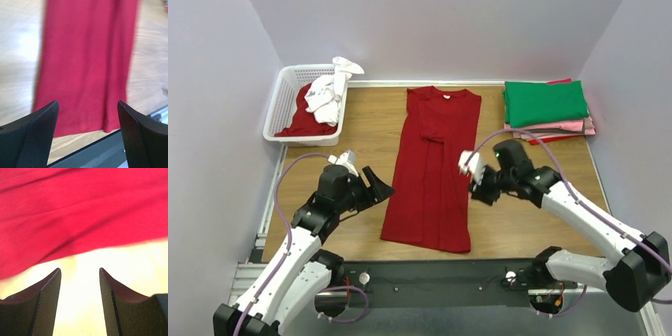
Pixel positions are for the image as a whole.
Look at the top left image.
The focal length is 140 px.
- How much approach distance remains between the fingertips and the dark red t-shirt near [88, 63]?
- Around 14.8 centimeters
